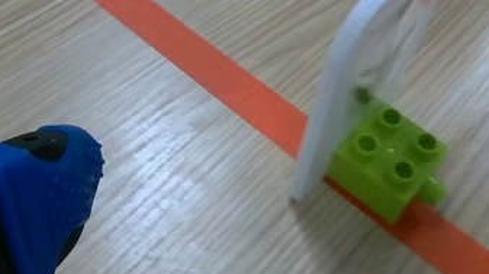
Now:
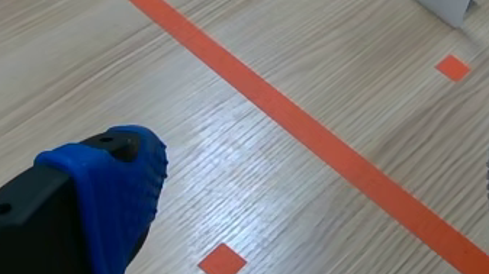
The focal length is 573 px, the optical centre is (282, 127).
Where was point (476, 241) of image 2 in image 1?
out of view
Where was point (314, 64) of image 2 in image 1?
[312, 39]
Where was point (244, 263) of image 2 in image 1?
out of view
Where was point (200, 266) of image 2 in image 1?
out of view
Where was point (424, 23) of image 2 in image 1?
out of view
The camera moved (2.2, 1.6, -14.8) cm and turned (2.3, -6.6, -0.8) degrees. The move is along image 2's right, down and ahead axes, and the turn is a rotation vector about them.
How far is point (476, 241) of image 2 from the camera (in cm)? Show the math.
In image 1: out of view, so can't triangulate
Depth ≈ 32.7 cm
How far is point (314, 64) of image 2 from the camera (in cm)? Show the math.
In image 1: (312, 39)
Lens distortion: small
Without the rotation = (312, 39) rotated by (-2.3, 6.6, 0.8) degrees = (380, 62)
Shift in x = 380 − 314 = 66 px
Pixels from centre = 380 − 282 = 98 px
Depth = (focal length × move right − pixels from centre × move ahead) / shift = (573 × 2.2 − 98 × (-14.8)) / 66 = (1260.6 − (-1450.4)) / 66 = 2711 / 66 = 41.1 cm
